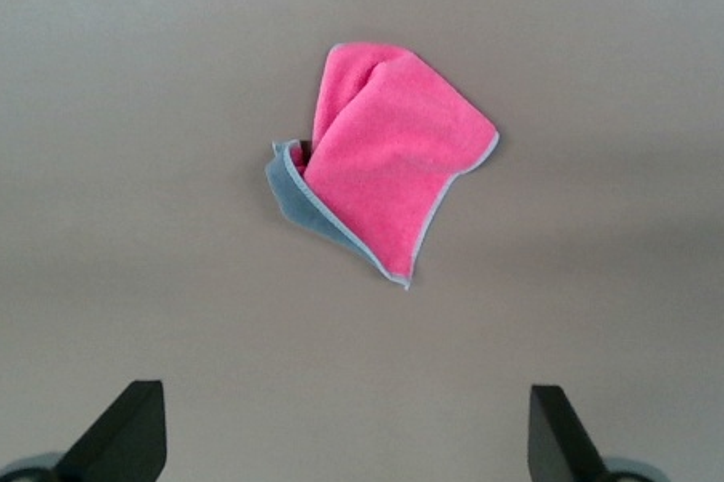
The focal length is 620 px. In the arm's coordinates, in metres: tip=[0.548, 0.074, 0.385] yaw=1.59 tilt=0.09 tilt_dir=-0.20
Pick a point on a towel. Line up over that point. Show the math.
Towel: at (396, 133)
Spot straight below the gripper: (386, 154)
Gap right in the image ≈ 0.008 m
Gap up in the image ≈ 0.018 m
Image right, in the arm's axes = (cos(yaw), sin(yaw)) = (cos(1.59), sin(1.59)) = (-0.019, 1.000)
Image up, in the arm's axes = (-sin(yaw), cos(yaw)) = (-1.000, -0.019)
Move = gap right × image right + gap up × image up = 0.008 × (-0.019, 1.000) + 0.018 × (-1.000, -0.019) = (-0.018, 0.008) m
New position = tip + move = (0.548, 0.074) + (-0.018, 0.008) = (0.530, 0.082) m
Distance to move = √((-0.018)² + 0.008²) = 0.01970 m
Already lined up (within 0.02 m)? 0.01970 < 0.02, so yes
